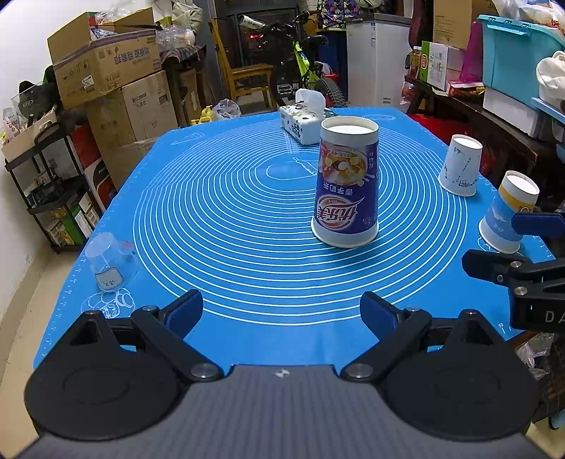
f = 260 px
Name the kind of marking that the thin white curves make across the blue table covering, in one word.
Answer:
lines
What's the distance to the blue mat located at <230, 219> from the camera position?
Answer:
~33.4 centimetres
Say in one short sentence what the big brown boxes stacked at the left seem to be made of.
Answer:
They seem to be made of cardboard.
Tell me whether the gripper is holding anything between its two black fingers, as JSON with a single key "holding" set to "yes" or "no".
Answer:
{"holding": "no"}
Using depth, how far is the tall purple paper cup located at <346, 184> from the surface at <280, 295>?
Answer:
~12.0 centimetres
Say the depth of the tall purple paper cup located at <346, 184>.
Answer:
~23.6 centimetres
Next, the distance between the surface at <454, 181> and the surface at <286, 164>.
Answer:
~27.0 centimetres
